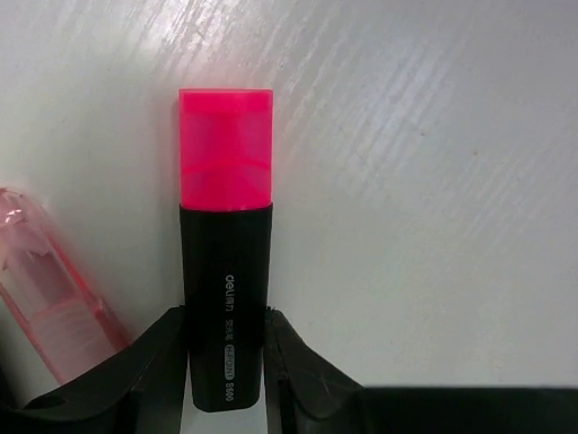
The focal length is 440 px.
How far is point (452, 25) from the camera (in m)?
0.134
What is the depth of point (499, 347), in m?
0.180
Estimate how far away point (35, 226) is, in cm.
12.7
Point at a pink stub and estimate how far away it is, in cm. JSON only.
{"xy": [227, 123], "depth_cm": 11.4}
